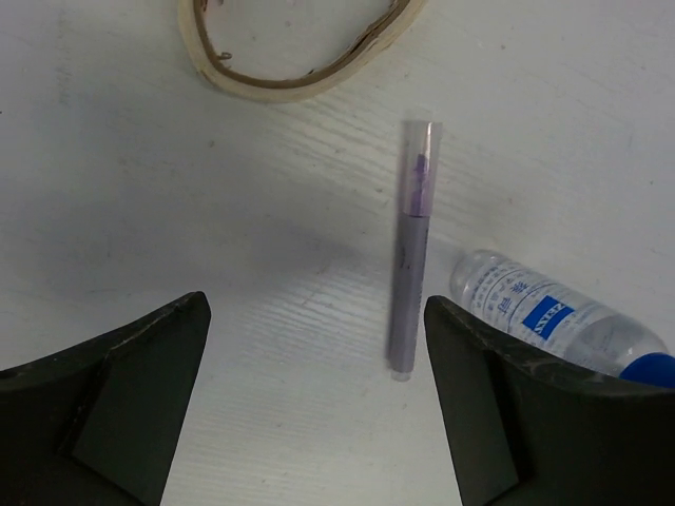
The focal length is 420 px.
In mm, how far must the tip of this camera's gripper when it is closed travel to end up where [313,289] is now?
38

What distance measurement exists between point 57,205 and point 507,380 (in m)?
0.166

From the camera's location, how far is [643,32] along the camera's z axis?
18.1cm

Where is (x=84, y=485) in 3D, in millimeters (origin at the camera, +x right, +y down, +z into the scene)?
(-47, 44, 79)

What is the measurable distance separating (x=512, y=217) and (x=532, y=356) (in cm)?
12.2

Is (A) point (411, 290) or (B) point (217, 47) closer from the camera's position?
(B) point (217, 47)

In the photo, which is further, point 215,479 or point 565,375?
point 215,479

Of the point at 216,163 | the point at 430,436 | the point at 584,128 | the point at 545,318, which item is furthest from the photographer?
the point at 430,436

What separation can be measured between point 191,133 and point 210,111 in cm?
1.1

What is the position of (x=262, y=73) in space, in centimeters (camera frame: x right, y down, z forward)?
(-2.6, -7.1, 15.8)

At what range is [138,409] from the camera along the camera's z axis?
0.320 feet

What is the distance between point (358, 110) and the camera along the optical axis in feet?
0.554

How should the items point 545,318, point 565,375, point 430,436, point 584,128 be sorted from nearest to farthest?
1. point 565,375
2. point 545,318
3. point 584,128
4. point 430,436

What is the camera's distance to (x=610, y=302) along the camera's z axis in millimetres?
220

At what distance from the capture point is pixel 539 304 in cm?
14.5

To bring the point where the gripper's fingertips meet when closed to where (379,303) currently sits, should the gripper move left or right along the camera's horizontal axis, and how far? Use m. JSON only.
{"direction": "right", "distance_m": 0.029}

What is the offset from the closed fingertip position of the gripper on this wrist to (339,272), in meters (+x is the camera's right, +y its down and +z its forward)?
(0.010, -0.010, 0.038)

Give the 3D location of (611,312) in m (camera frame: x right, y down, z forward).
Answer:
(0.089, 0.018, 0.130)

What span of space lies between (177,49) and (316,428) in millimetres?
181

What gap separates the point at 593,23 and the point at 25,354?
0.280 meters

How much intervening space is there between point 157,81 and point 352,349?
0.141 metres

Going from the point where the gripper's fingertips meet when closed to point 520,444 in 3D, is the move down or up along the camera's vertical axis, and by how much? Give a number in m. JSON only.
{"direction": "down", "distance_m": 0.017}

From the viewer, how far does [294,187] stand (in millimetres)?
173

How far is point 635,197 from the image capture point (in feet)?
0.671

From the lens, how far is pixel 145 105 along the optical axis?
0.506ft

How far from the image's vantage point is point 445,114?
0.577 ft

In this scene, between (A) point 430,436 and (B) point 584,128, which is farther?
(A) point 430,436
